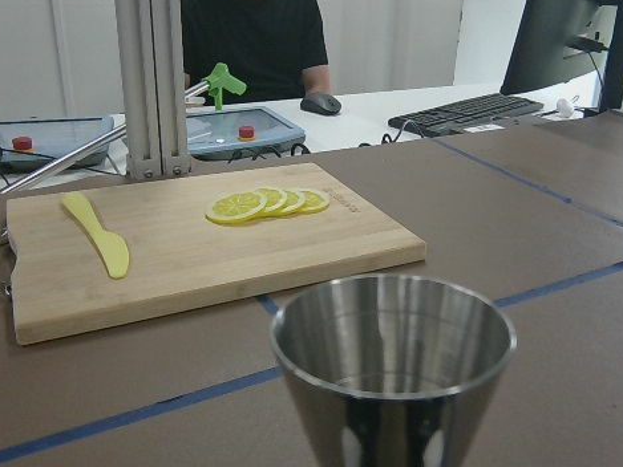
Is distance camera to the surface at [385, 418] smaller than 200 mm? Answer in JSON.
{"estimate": true}
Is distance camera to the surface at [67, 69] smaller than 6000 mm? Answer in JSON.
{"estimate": true}
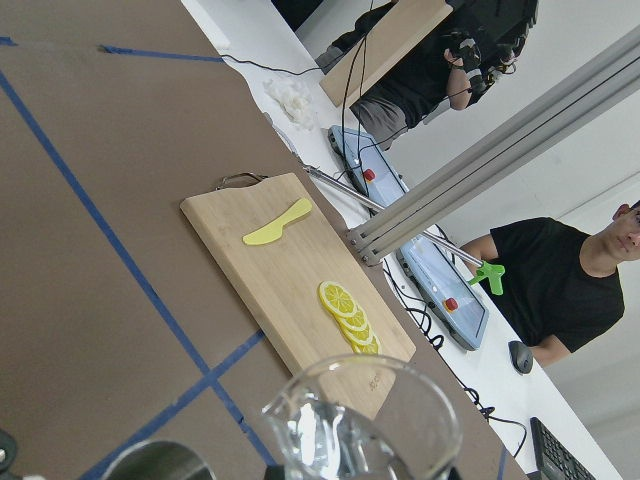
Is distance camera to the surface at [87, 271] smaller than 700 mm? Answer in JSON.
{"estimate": true}
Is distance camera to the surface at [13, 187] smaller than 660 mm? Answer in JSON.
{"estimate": true}
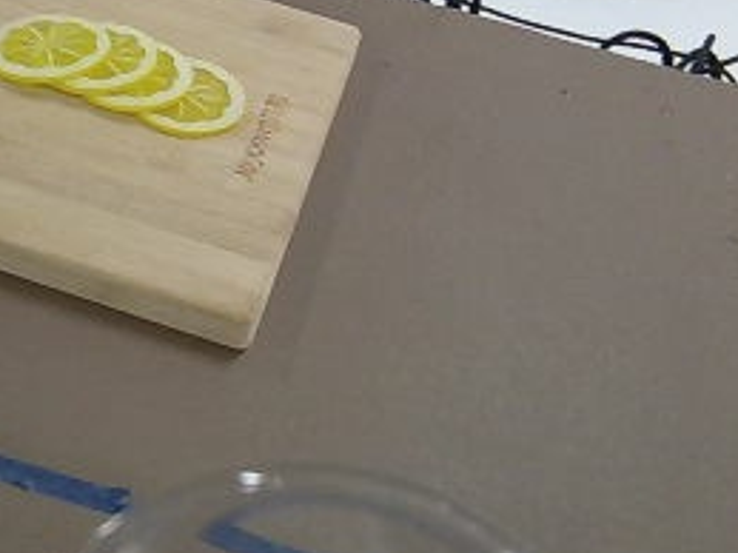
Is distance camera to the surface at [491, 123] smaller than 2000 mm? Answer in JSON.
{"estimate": true}
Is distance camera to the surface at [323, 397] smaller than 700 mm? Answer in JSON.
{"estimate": true}
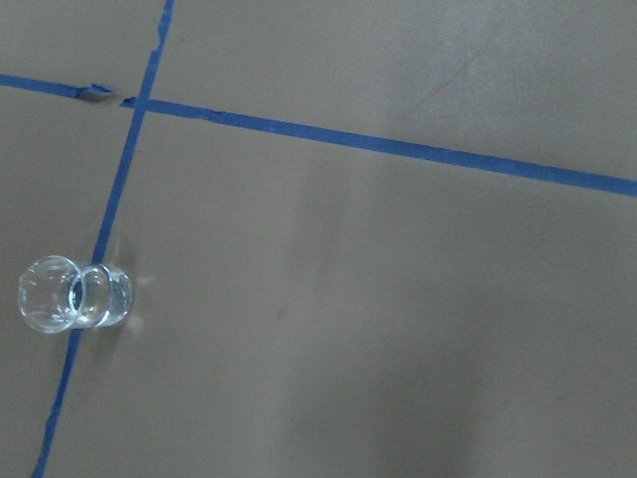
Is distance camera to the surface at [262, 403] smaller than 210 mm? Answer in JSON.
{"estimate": false}
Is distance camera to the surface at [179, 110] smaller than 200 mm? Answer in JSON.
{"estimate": false}
